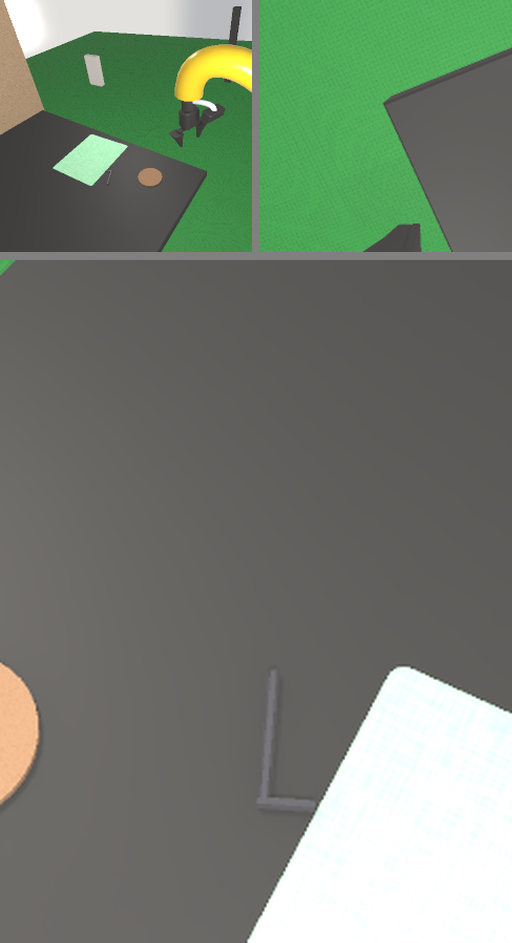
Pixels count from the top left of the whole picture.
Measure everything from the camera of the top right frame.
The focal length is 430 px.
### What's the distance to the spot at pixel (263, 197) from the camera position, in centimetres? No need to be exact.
About 139 centimetres.

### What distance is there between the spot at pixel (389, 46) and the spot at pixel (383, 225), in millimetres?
About 524 millimetres.

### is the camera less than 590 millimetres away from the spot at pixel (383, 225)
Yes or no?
No.

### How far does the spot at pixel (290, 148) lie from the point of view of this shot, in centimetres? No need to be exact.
About 132 centimetres.

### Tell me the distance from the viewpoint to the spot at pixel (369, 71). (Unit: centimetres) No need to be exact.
About 120 centimetres.

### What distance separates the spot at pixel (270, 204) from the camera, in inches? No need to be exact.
About 55 inches.

